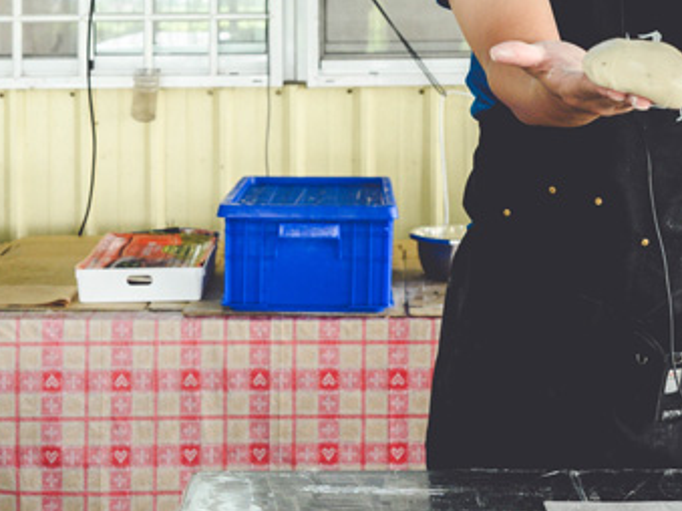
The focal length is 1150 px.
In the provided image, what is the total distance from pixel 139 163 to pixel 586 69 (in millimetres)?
2346

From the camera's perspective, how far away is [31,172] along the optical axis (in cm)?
347

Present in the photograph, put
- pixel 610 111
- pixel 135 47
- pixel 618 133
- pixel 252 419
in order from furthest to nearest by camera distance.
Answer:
pixel 135 47 → pixel 252 419 → pixel 618 133 → pixel 610 111

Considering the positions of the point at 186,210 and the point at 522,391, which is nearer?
the point at 522,391

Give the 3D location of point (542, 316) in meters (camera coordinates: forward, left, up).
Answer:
(1.59, -0.28, -0.09)

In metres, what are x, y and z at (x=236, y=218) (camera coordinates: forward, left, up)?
(2.75, 0.24, 0.09)

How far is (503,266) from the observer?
1.63 metres

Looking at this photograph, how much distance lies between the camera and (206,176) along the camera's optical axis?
3.41 m

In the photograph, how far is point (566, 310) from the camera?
1.58m

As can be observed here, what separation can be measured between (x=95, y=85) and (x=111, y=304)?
0.80 m

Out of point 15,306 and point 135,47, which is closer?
point 15,306

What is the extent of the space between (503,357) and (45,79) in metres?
2.17

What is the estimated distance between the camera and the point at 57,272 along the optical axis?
3124mm

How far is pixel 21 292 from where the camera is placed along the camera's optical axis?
116 inches

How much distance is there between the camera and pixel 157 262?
9.60 feet

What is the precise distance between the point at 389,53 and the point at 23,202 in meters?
1.14

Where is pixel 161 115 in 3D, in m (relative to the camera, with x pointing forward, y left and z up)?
(3.39, 0.51, 0.41)

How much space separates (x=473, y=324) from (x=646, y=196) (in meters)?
0.32

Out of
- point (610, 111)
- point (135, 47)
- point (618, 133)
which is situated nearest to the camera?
point (610, 111)

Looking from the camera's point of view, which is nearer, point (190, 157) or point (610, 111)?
point (610, 111)

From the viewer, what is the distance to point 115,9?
3375 millimetres

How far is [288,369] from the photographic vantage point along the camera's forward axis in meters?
2.77

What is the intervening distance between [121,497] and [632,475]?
167cm
